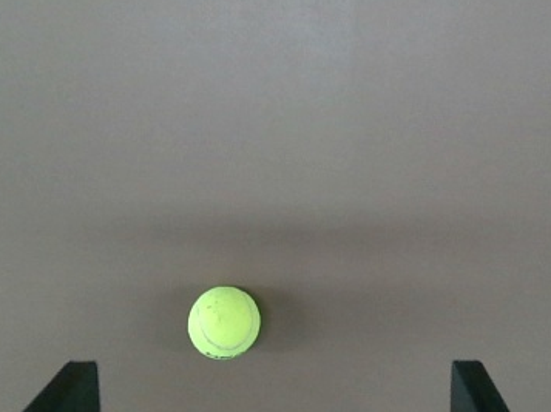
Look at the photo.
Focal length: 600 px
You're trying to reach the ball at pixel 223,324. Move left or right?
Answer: left
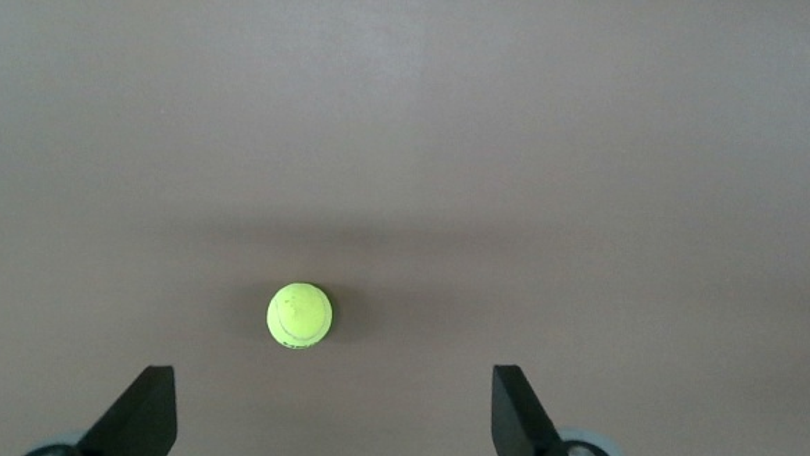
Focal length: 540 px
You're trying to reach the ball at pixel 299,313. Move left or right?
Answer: left
